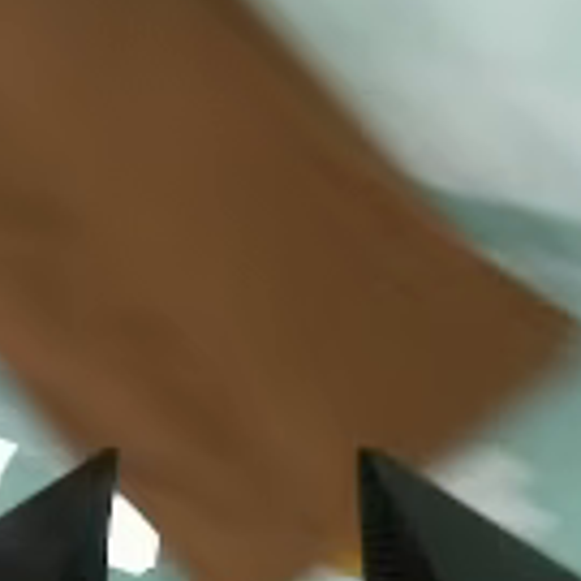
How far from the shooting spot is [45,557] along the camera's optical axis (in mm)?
140

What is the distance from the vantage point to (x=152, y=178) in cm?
37.4

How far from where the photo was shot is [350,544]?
1.266 feet

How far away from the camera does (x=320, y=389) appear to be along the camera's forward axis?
372mm

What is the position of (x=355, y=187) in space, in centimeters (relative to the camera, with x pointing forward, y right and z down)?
(34.6, 2.2, -3.6)

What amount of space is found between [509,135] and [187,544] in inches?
8.27

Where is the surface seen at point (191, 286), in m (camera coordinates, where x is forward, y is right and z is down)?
(0.382, -0.039, -0.002)

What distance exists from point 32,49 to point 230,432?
6.62 inches

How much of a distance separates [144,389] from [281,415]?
59 mm

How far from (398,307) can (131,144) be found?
11.8cm

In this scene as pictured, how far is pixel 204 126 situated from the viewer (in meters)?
0.362

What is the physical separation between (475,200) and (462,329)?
0.148 feet

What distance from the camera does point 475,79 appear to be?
320mm

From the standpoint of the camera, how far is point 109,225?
0.385m

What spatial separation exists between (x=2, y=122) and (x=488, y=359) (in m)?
0.207

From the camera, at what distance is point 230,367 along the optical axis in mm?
387

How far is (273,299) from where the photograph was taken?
371 millimetres

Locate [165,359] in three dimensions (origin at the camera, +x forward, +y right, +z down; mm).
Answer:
(394, -50, 28)
